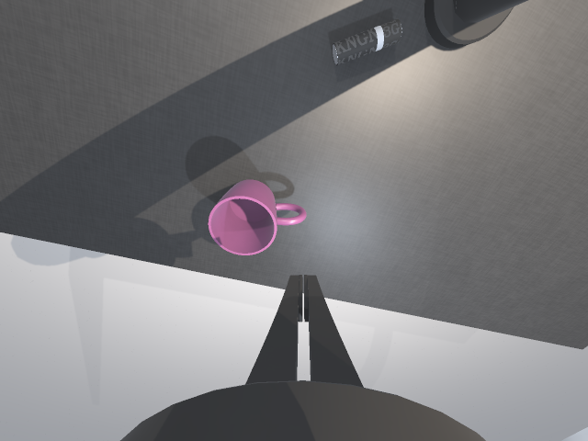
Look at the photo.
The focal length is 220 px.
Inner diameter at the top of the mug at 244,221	7 cm
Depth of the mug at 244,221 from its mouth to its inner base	8 cm
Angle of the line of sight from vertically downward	27°
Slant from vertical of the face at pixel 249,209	90°
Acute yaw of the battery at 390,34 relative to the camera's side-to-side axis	18°
